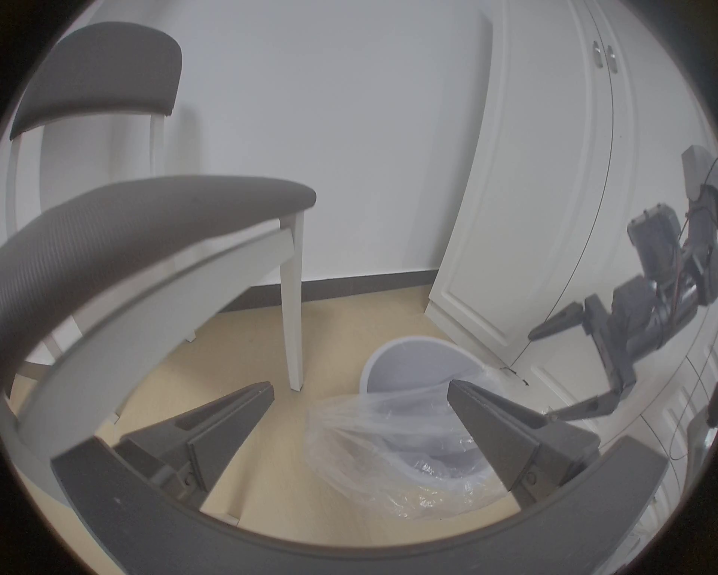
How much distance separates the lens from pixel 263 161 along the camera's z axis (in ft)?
1.452

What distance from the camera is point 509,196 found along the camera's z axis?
1.408ft

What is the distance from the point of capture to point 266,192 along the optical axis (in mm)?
142

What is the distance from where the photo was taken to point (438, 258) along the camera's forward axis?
3.280 feet

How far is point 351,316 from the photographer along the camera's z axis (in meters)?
0.719

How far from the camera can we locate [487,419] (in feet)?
0.189

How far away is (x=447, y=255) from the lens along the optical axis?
660mm

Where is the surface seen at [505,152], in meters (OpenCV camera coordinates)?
(0.428, -0.393, 0.400)

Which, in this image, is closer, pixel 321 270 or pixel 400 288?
pixel 321 270

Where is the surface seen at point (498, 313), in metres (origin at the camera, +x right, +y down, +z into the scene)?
(0.429, 0.079, 0.510)

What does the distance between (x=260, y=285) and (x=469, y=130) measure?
1.119 meters

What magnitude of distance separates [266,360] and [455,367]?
1.537 ft

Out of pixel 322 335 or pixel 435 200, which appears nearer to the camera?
pixel 322 335

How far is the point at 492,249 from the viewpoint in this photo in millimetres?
505

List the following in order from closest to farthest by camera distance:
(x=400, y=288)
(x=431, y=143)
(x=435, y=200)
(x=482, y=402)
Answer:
(x=482, y=402), (x=431, y=143), (x=435, y=200), (x=400, y=288)

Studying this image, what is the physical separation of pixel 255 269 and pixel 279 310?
0.537m

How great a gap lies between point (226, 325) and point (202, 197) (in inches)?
23.82

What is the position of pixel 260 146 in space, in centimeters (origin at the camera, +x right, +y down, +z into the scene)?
(-26.6, -38.3, 41.7)

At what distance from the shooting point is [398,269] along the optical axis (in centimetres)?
89.8

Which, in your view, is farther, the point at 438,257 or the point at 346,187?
the point at 438,257

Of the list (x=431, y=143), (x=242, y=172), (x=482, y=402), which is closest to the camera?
(x=482, y=402)

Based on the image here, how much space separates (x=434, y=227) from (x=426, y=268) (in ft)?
0.739

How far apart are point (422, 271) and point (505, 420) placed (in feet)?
3.231
